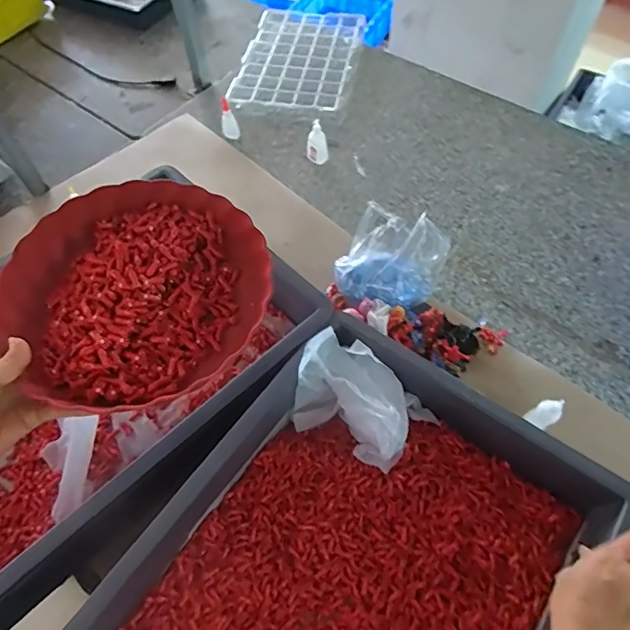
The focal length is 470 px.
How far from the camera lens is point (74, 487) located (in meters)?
0.610

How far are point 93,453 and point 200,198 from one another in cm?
38.8

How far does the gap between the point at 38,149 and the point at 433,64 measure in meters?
1.483

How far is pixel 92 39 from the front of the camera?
4.577 feet

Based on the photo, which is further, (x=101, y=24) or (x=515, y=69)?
(x=515, y=69)

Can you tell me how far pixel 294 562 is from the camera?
1.930ft

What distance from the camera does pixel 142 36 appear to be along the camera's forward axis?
4.558 ft

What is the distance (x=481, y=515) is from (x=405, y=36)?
6.371 feet

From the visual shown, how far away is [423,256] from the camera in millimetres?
773

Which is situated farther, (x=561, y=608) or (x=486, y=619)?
(x=486, y=619)

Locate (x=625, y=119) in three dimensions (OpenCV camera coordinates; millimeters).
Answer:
(1348, -848, 2048)

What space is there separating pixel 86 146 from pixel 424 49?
1376mm

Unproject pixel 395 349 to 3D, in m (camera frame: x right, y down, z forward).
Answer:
(0.107, 0.045, 0.626)

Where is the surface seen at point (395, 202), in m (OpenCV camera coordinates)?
(0.161, -0.226, 0.944)

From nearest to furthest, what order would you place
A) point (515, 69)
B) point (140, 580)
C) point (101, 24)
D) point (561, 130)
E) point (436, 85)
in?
point (140, 580) → point (561, 130) → point (436, 85) → point (101, 24) → point (515, 69)

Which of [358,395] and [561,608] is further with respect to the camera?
[358,395]

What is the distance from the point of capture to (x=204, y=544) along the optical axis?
577 mm

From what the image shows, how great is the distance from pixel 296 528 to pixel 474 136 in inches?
34.89

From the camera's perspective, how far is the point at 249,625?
55.6 cm

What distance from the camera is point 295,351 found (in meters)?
0.628

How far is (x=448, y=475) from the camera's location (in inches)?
24.54

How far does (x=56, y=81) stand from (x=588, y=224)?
4.558ft

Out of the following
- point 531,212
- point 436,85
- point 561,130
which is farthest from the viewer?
point 436,85
